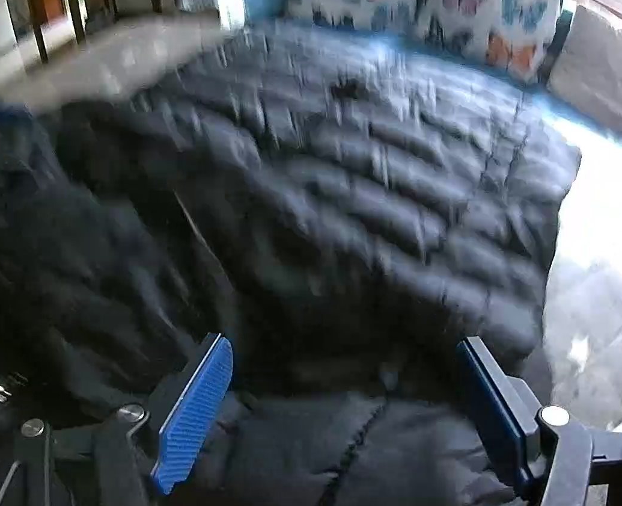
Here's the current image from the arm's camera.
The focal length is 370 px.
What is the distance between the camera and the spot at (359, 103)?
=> ~32.9 cm.
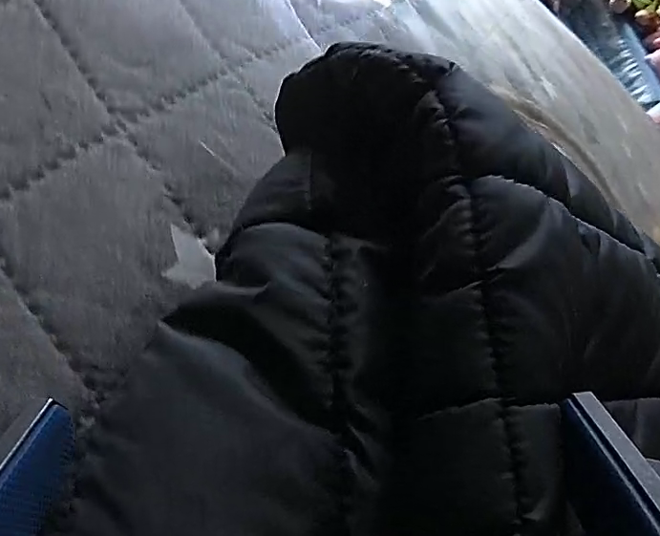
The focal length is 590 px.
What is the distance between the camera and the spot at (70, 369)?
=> ~13.3 cm.
